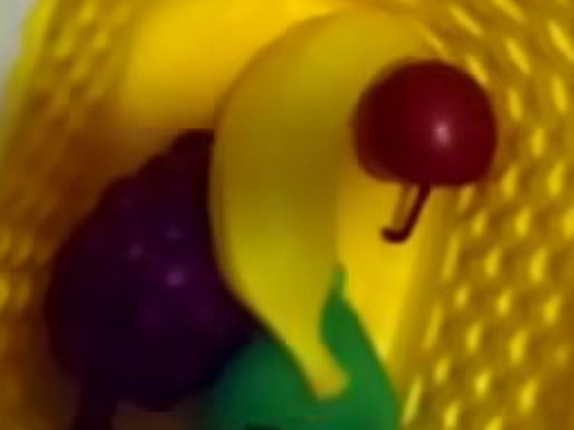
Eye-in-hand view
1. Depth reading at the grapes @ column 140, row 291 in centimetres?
~24.7 centimetres
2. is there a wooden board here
Nope
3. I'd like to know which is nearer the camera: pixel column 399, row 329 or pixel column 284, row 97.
Pixel column 284, row 97
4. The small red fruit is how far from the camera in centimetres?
~28.2 centimetres
